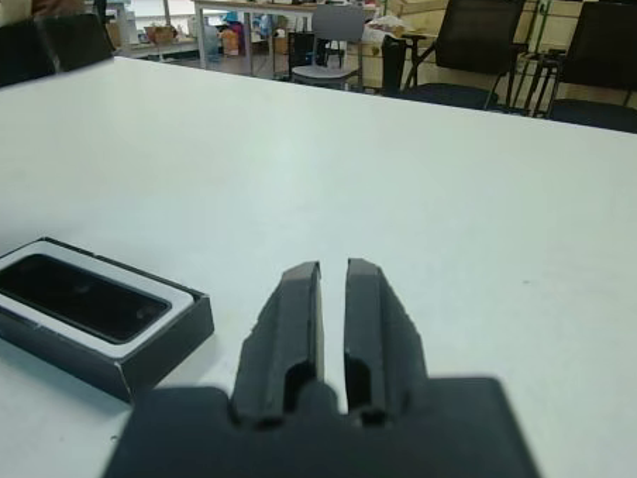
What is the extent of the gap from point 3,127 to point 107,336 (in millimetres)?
471

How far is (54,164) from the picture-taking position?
39.5cm

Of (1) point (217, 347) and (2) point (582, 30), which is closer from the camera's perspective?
(1) point (217, 347)

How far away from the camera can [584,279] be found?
9.79 inches

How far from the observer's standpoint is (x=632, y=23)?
231.1cm

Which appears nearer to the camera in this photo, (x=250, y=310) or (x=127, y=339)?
(x=127, y=339)

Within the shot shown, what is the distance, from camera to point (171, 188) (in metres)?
0.355

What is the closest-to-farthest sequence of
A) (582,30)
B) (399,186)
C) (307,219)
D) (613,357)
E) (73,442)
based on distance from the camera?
(73,442) < (613,357) < (307,219) < (399,186) < (582,30)

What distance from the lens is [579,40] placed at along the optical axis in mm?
2440

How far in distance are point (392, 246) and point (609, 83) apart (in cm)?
282.0

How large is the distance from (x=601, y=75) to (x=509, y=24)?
611 millimetres

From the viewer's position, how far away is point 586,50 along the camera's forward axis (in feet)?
7.983

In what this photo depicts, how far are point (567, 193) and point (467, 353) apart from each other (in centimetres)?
26.1

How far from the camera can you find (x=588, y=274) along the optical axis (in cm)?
25.4

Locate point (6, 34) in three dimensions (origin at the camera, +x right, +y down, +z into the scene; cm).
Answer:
(-17.0, -11.1, 24.4)

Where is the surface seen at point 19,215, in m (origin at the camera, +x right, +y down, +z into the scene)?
(-0.208, -0.016, 0.300)

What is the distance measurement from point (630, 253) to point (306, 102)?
0.517m

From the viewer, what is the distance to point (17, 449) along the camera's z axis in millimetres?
141

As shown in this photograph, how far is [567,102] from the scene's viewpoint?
2487 mm

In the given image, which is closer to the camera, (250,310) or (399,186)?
(250,310)

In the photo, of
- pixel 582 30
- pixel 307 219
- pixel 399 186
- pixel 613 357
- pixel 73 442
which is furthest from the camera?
pixel 582 30

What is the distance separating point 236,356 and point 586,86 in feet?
10.030

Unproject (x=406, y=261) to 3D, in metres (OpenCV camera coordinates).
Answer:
(0.055, 0.014, 0.260)
